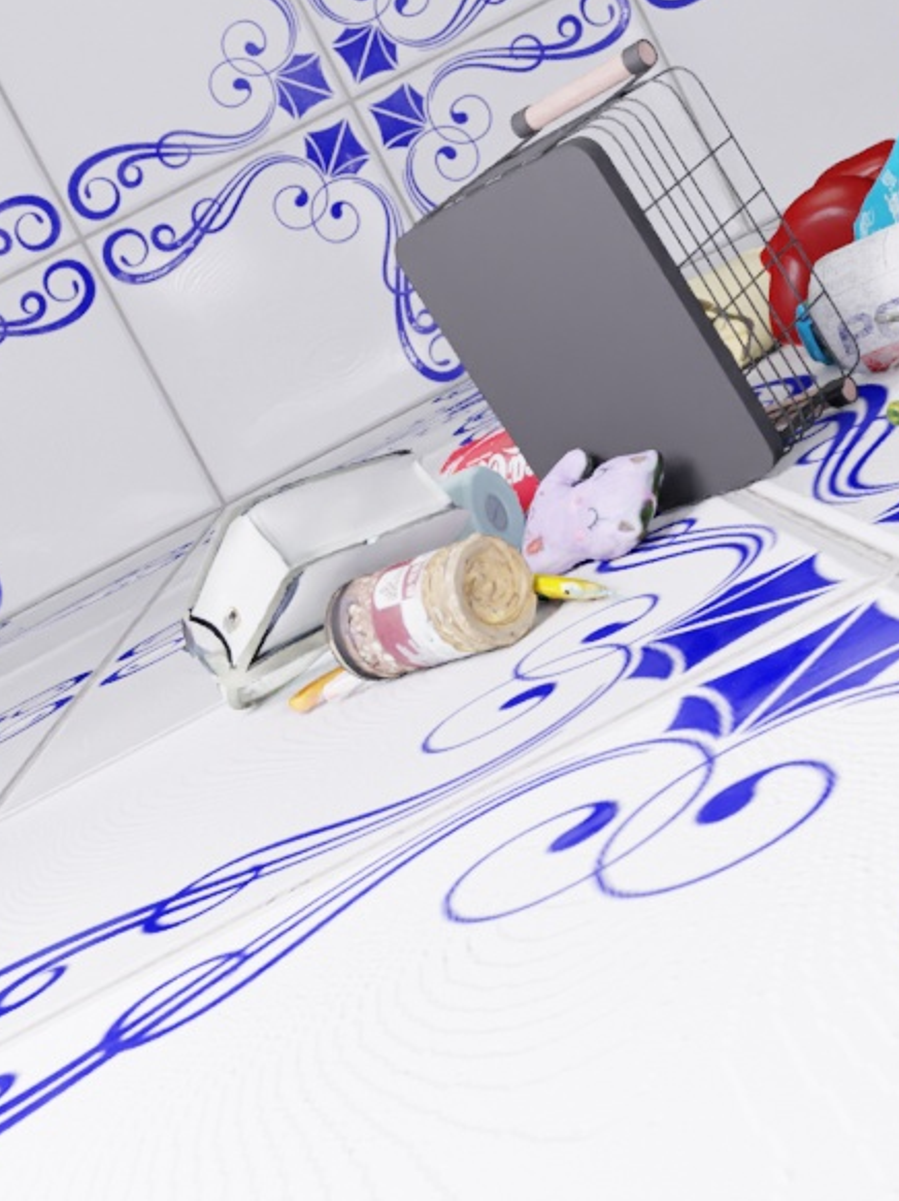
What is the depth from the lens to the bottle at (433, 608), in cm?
95.4
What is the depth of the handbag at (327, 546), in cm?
106.4
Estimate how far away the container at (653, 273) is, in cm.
106.9
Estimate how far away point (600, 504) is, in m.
1.008
